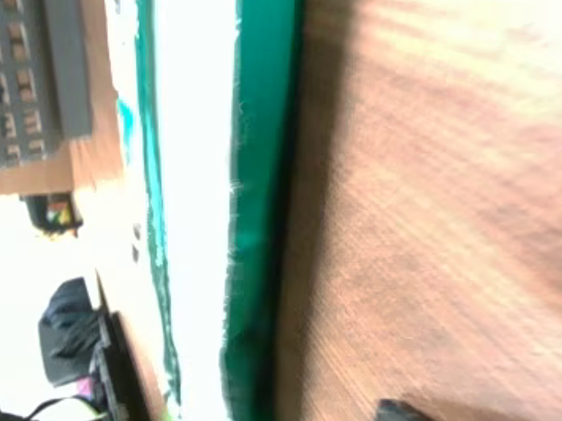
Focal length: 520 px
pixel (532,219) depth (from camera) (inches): 2.7
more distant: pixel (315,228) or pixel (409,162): pixel (315,228)
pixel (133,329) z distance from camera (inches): 16.2
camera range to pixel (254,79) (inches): 4.1
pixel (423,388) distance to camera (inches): 3.5
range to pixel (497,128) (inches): 2.8
